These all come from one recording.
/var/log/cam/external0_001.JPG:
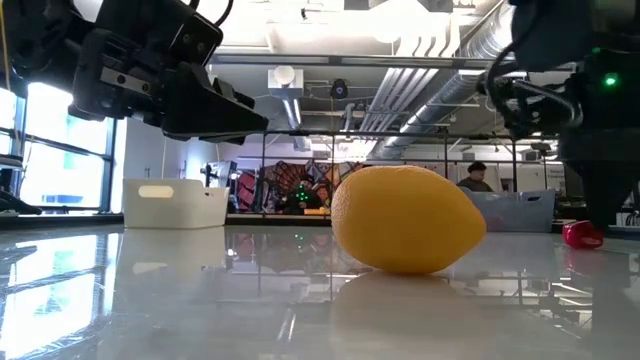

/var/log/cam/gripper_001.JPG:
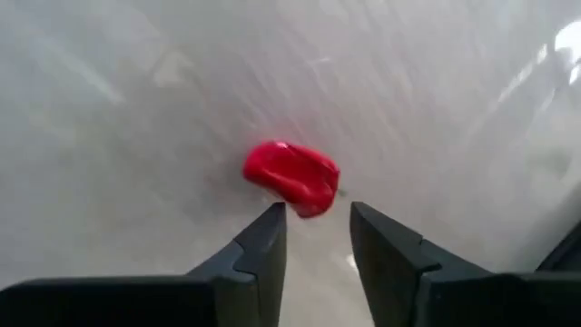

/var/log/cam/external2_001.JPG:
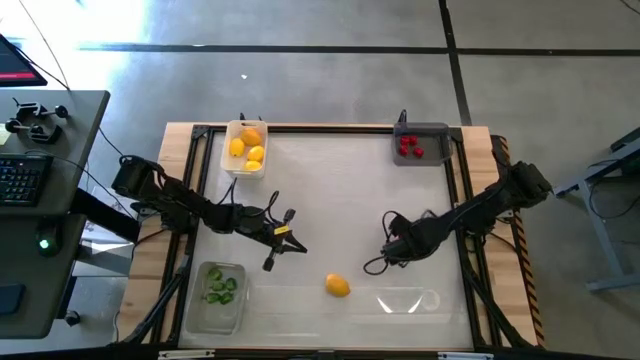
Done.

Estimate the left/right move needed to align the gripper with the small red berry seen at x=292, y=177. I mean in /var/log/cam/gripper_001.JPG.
left: 1.2 centimeters
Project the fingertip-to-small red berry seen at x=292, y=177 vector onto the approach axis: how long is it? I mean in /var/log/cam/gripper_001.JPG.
0.6 centimeters
